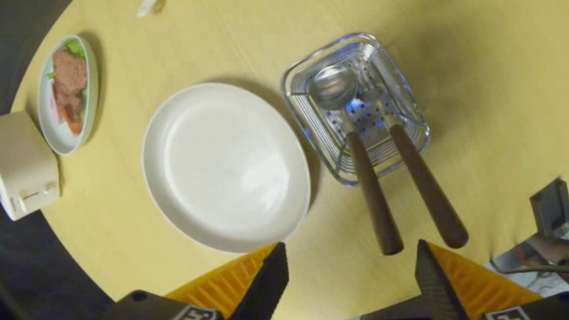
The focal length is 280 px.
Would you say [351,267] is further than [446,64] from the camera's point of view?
Yes

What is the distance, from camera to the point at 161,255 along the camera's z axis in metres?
0.39

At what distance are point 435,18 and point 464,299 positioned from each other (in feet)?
0.98

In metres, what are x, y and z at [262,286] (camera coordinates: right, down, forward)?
(-0.014, 0.065, 0.115)

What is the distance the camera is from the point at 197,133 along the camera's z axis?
31.2 centimetres

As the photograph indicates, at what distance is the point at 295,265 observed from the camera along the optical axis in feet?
1.08

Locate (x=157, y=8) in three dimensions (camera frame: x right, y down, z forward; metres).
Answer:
(-0.193, -0.223, 0.298)

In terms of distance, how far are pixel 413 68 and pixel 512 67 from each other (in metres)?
0.12

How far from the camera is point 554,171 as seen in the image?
22.4cm

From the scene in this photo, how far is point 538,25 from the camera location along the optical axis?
191 mm

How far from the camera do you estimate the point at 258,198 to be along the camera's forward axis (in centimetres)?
31.4

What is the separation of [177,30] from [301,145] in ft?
0.76

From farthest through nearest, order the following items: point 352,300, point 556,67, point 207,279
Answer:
point 352,300 → point 556,67 → point 207,279

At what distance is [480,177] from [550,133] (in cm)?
11.9

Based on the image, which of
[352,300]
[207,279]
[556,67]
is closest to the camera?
[207,279]

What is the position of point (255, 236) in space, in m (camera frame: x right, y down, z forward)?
(-0.038, 0.102, 0.318)

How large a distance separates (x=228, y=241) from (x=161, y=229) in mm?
123

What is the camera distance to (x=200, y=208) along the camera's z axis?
13.18 inches

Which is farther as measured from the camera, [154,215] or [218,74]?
[154,215]

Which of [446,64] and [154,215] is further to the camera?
[154,215]

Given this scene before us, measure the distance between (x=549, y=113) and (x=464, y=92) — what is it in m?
0.12

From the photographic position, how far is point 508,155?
239mm

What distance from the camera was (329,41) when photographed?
26.3 cm
